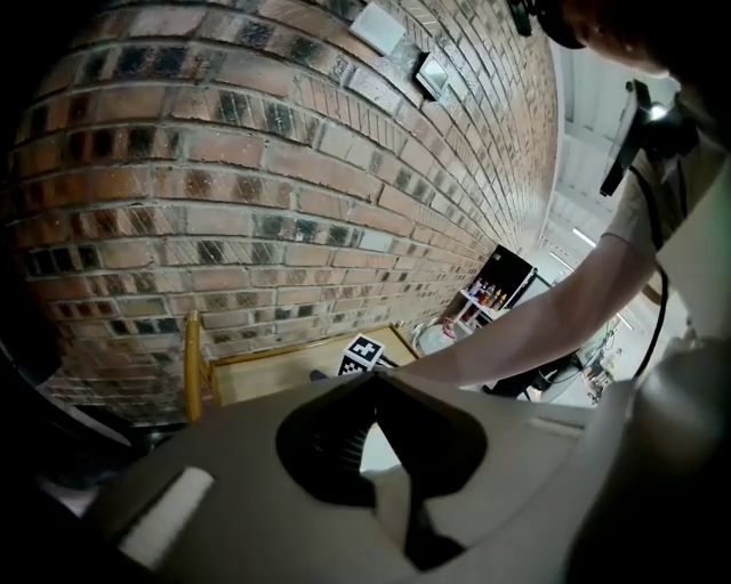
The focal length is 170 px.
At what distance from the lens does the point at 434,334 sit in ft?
4.136

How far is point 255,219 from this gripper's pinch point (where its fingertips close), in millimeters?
315

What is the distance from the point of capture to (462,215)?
629 mm

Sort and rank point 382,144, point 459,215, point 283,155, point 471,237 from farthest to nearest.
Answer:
point 471,237 > point 459,215 > point 382,144 > point 283,155

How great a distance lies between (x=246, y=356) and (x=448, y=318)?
136.1cm

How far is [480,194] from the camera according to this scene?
1.994 ft

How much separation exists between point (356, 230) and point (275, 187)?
20.7 centimetres

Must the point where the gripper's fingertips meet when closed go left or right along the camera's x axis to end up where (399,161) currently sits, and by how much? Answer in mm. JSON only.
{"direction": "right", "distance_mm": 58}

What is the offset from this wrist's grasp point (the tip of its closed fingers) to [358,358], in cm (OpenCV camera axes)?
(-3.0, 7.5, 19.5)

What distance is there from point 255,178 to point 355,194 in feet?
0.651

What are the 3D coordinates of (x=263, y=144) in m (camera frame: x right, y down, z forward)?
(-0.162, -0.222, 0.192)

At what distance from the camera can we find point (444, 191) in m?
0.483

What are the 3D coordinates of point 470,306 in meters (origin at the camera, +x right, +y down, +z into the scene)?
(0.858, 0.146, 1.362)

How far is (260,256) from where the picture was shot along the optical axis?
0.311 m

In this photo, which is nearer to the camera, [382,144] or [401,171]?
[382,144]

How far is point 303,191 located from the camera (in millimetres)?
279

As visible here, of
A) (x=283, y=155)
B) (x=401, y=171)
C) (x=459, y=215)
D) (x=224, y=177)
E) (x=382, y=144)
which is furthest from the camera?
(x=459, y=215)

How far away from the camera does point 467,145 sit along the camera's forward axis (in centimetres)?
39.8

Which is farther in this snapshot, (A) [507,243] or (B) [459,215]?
(A) [507,243]

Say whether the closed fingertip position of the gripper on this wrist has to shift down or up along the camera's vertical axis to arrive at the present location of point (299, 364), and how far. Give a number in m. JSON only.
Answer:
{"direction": "down", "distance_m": 0.155}

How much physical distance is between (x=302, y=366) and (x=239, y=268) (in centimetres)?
30.0

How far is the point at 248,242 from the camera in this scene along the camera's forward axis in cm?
27.9

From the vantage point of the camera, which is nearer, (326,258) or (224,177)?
(224,177)

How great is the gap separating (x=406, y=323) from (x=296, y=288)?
0.801m

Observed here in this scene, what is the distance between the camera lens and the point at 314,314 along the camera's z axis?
1.706 feet

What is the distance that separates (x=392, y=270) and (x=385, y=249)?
0.114 meters

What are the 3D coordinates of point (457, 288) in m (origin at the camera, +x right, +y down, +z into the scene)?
(0.679, -0.010, 1.260)
